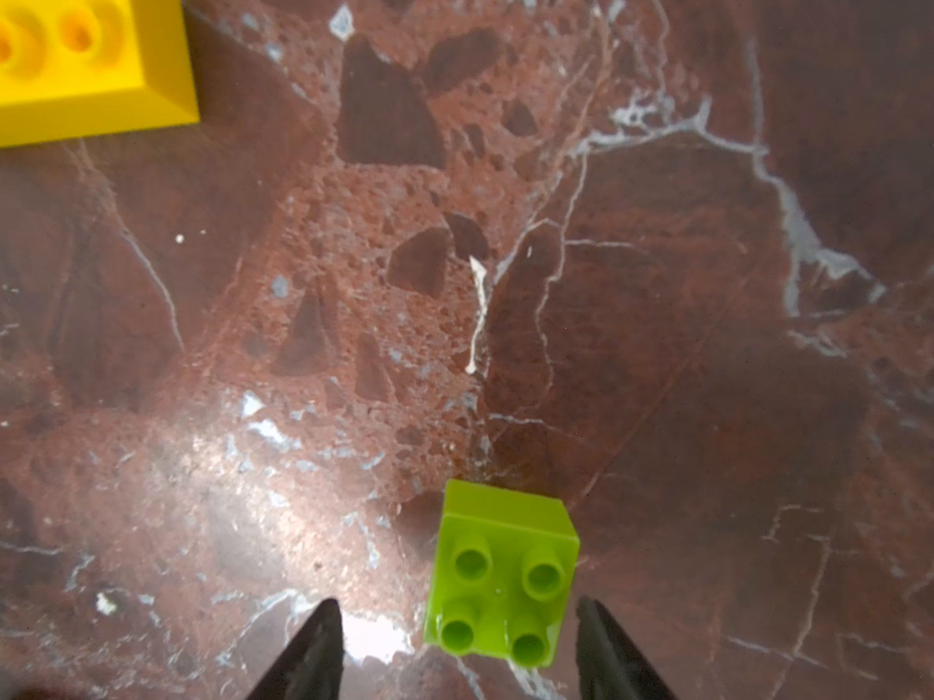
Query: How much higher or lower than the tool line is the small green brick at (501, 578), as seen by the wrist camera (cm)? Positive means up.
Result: 0.4
